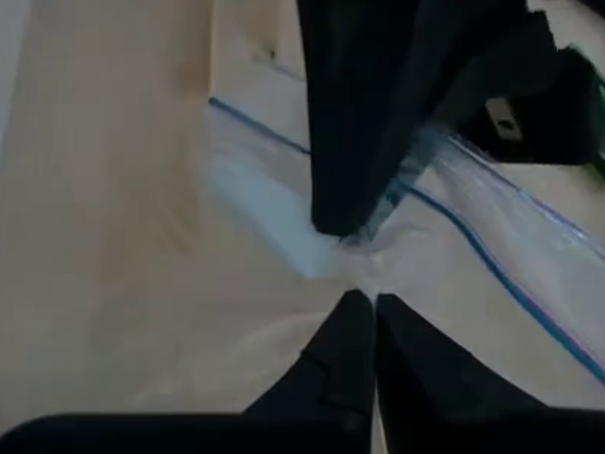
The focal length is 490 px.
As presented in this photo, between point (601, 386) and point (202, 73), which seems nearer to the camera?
point (202, 73)

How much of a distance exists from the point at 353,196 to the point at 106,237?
0.140m

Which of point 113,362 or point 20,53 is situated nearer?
point 113,362

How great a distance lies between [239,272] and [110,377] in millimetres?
74

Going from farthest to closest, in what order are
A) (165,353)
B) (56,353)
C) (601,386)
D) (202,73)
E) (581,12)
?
(581,12) > (601,386) > (202,73) > (165,353) > (56,353)

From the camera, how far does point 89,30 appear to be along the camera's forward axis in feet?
0.794

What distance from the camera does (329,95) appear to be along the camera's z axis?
0.121 metres

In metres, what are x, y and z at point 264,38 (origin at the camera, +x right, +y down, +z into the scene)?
(-0.023, -0.114, 0.298)

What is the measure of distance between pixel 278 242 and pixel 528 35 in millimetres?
158

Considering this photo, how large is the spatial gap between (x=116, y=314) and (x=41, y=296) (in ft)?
0.096

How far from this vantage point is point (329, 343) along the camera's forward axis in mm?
77

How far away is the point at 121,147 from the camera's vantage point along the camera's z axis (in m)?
0.231

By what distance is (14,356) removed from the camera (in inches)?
7.26

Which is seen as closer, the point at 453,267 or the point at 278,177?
the point at 278,177

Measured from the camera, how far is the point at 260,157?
26.9 cm

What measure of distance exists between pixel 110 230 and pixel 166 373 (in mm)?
67

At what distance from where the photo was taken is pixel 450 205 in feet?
1.098

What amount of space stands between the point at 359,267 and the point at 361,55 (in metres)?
0.174

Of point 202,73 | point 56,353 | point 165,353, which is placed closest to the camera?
point 56,353

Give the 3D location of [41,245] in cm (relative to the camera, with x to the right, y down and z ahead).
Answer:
(-10.6, 0.7, 20.1)

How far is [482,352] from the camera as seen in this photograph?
0.307 meters

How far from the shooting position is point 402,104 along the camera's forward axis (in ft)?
0.377

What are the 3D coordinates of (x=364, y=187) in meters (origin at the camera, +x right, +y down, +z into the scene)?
(0.014, -0.009, 0.114)
